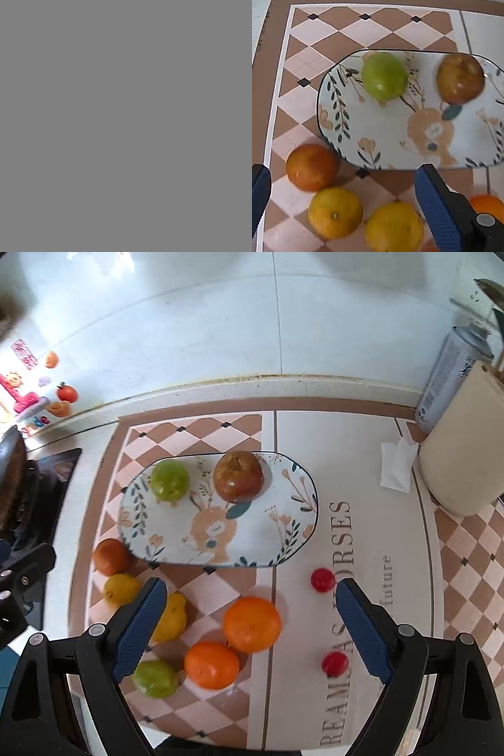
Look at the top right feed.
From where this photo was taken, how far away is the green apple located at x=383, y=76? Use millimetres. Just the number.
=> 294
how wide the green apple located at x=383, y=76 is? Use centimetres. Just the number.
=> 5.6
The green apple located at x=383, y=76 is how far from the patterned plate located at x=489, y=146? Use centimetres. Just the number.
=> 16.8
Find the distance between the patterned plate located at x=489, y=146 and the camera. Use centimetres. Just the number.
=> 29.7
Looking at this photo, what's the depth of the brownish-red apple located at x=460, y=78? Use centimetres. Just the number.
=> 28.2
